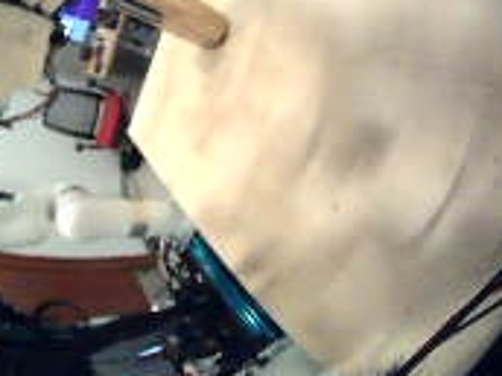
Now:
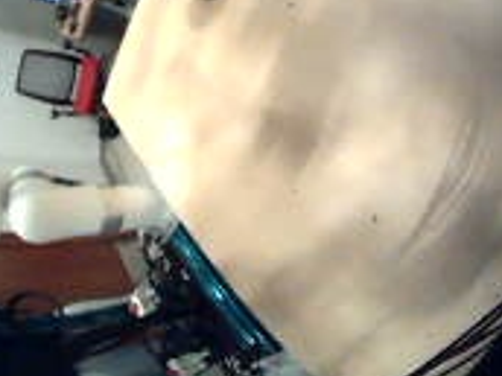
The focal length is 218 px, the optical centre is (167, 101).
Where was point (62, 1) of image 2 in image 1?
[86, 42]
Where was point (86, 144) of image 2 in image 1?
[108, 176]
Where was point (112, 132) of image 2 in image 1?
[134, 162]
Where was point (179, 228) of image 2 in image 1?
[195, 237]
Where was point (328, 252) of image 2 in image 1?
[305, 237]
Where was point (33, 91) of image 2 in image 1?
[61, 126]
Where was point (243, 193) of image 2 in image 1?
[241, 198]
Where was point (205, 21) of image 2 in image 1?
[210, 66]
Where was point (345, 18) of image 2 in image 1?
[307, 61]
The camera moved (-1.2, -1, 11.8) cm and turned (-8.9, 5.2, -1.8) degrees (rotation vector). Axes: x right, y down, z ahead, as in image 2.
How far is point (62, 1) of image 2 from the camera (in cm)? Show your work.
Same point in image 1: (86, 42)
Lens distortion: too large to triangulate
Estimated depth ≈ 186.2 cm
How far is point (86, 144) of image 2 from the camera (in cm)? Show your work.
Same point in image 1: (108, 176)
Lens distortion: small
Without the rotation = (108, 176) rotated by (8.9, -5.2, 1.8) degrees = (87, 139)
Shift in y = 139 − 144 = -5 px, too small to triangulate
Estimated depth ≈ 219.2 cm
